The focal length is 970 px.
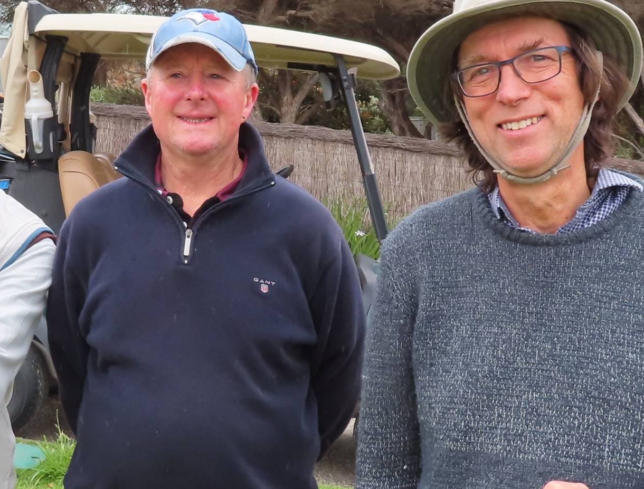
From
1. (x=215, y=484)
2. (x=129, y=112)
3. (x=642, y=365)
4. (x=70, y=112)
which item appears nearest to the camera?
(x=642, y=365)

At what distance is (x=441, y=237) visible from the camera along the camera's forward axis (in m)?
1.87

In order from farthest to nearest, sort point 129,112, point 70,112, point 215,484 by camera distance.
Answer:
point 129,112, point 70,112, point 215,484

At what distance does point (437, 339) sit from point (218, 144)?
81cm

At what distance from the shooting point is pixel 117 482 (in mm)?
2175

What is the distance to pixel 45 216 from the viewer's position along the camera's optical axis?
5.30 meters

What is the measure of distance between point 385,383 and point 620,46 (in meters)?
0.80

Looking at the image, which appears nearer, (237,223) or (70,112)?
(237,223)

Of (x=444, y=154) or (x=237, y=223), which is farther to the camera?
(x=444, y=154)

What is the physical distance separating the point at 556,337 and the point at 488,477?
0.89ft

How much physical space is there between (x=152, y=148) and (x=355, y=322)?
2.24 feet

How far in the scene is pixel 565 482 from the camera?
1.56 m

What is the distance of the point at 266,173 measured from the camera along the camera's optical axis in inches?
94.8

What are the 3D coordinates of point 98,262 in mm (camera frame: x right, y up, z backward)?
(-532, -43, -2272)

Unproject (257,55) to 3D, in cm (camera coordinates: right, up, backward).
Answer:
(-36, 104, -537)

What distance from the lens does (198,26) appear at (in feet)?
7.68

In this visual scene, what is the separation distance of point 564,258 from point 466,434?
35 cm

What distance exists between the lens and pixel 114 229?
230cm

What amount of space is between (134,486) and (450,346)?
839 millimetres

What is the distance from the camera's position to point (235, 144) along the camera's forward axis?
2.43m

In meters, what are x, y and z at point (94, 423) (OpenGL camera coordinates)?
(-0.53, -0.42, -2.21)

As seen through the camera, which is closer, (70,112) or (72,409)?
(72,409)

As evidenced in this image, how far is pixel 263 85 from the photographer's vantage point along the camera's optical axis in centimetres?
1597
